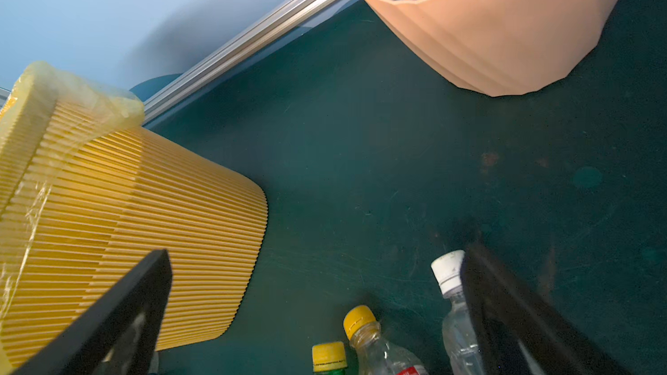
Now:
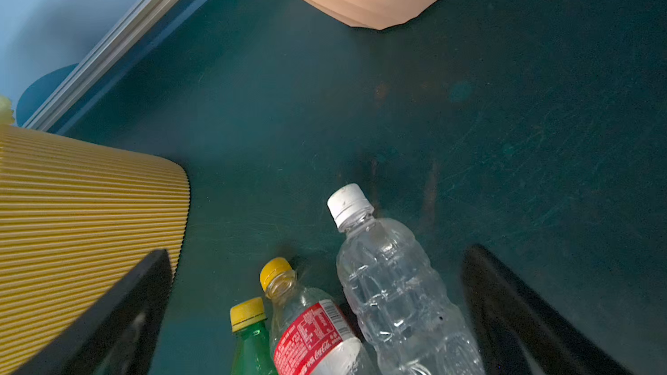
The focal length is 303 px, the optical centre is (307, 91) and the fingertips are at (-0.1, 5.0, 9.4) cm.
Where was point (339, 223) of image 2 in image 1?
[446, 289]
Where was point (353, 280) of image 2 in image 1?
[467, 355]
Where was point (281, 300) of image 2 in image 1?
[368, 353]
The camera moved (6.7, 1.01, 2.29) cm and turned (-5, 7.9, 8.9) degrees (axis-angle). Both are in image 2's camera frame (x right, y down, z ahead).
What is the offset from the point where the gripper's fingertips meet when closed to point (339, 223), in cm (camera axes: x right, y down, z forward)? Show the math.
In image 1: (446, 289)
Lens distortion: small
Without the rotation = (446, 289) rotated by (5, -7.9, -8.9) degrees = (417, 226)
Disparity in x = 417 - 339 = 78 px
Pixels from centre = 417 - 307 = 110 px
Depth = (focal length * move right - pixels from centre * move ahead) / disparity = (303 * 6.7 - 110 * 2.29) / 78 = (2030.1 - 251.9) / 78 = 1778.2 / 78 = 22.8 cm
Right of the camera ≈ 2.5 cm
Down from the camera ≈ 9.3 cm
From the fingertips = (right, down, depth) - fingertips = (2.5, 9.3, 22.8) - (-0.1, 5.0, 9.4) = (2.6, 4.3, 13.4) cm
Between the fingers? no
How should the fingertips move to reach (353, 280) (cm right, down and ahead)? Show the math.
In image 1: (467, 355)
Lens distortion: small
Without the rotation = (467, 355) rotated by (5, -7.9, -8.9) degrees = (440, 276)
Disparity in x = 440 - 353 = 87 px
Pixels from centre = 440 - 307 = 133 px
Depth = (focal length * move right - pixels from centre * move ahead) / disparity = (303 * 6.7 - 133 * 2.29) / 87 = (2030.1 - 304.57) / 87 = 1725.53 / 87 = 19.8 cm
Right of the camera ≈ 3.1 cm
Down from the camera ≈ 11.6 cm
From the fingertips = (right, down, depth) - fingertips = (3.1, 11.6, 19.8) - (-0.1, 5.0, 9.4) = (3.2, 6.6, 10.4) cm
Between the fingers? no
